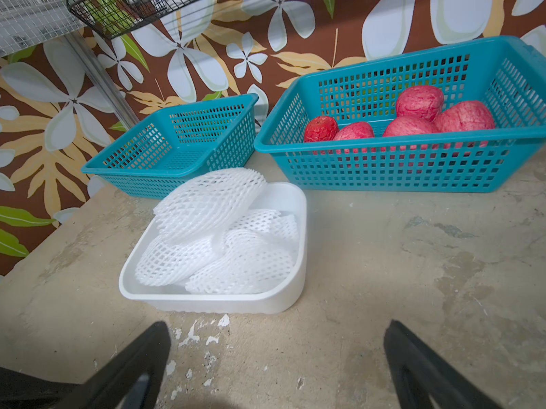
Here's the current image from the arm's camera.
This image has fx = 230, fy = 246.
Distance, pixel (317, 194) to pixel (281, 70) (cm)? Round it.

It's about 30 centimetres.

Estimate the camera's range to pixel (485, 51). Measure in cm. Round it.

Around 36 centimetres.

In terms of distance from the camera, by what margin does the basket at pixel (410, 145) exceed pixel (492, 338) (cm)? Round it.

Approximately 6 centimetres.

Farther one, pixel (281, 70) or pixel (482, 145)?

Pixel (281, 70), I'd say.

does the camera sit more than 80 centimetres from pixel (317, 194)
Yes or no?

no

